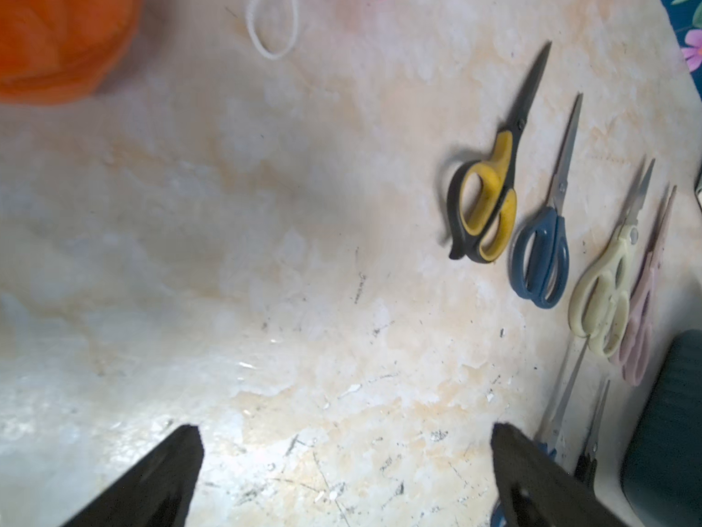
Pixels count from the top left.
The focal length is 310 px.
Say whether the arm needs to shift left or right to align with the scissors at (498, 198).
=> right
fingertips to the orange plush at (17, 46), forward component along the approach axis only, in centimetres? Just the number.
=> 3
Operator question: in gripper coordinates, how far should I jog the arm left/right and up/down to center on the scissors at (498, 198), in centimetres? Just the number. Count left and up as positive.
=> [-10, +3]
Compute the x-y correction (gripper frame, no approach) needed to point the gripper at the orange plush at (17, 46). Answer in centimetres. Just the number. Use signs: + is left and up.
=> [+8, +10]
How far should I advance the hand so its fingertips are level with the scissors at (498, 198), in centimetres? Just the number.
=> 14
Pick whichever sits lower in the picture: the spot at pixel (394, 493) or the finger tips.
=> the spot at pixel (394, 493)
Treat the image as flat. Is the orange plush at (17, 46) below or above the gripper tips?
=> above
